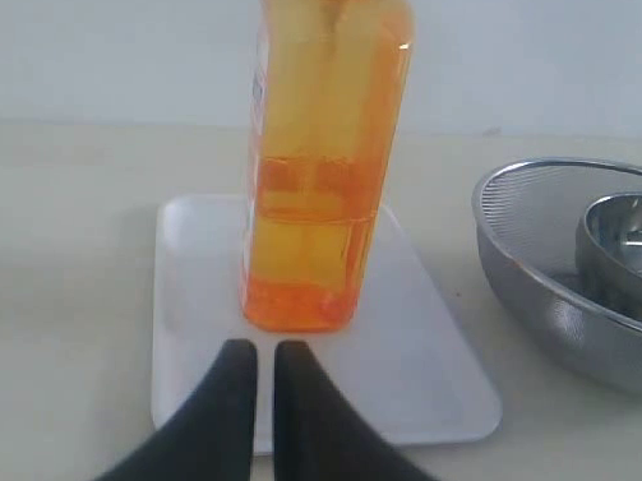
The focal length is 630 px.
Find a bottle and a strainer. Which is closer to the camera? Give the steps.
Bottle: at (336, 31), depth ≈ 29.9 cm
Strainer: at (531, 203), depth ≈ 46.6 cm
Depths: 29.9 < 46.6
Closer to the camera: bottle
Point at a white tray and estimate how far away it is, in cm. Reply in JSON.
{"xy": [401, 362], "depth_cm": 38.7}
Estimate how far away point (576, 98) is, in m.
0.698
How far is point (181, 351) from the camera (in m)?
0.379
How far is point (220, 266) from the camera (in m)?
0.456
